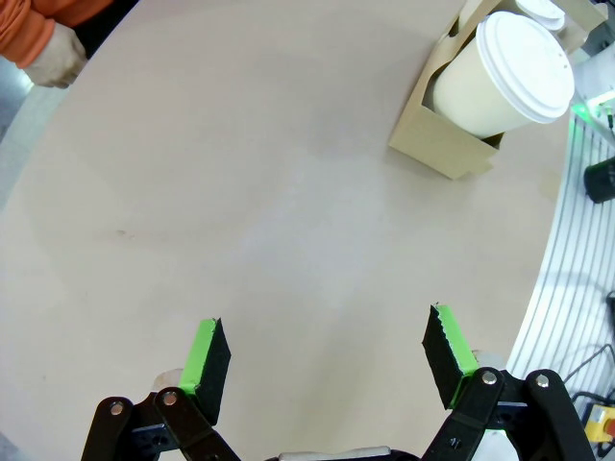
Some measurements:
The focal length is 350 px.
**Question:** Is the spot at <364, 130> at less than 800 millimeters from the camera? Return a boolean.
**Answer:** True

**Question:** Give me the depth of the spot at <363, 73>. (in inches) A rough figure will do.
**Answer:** About 15 inches

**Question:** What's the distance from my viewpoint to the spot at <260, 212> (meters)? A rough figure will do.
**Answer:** About 0.34 meters

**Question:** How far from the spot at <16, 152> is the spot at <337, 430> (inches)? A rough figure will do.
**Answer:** About 70 inches

